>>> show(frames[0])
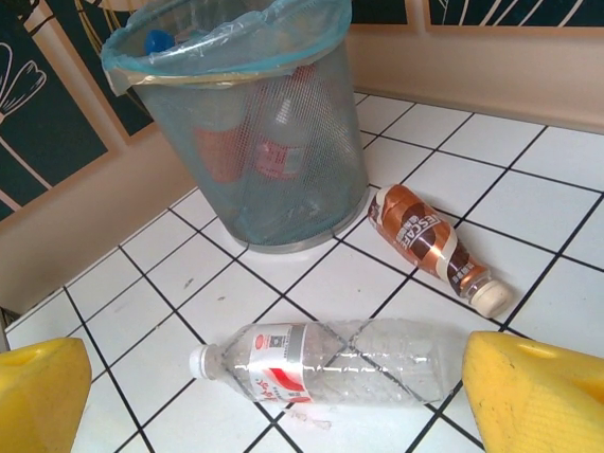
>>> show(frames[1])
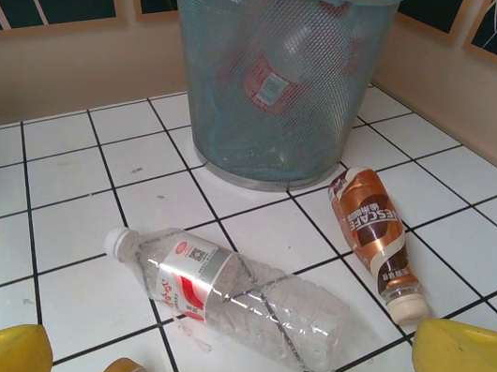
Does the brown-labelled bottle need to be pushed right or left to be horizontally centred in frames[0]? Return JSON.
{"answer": "left"}
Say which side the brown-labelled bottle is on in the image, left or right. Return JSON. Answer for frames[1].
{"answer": "right"}
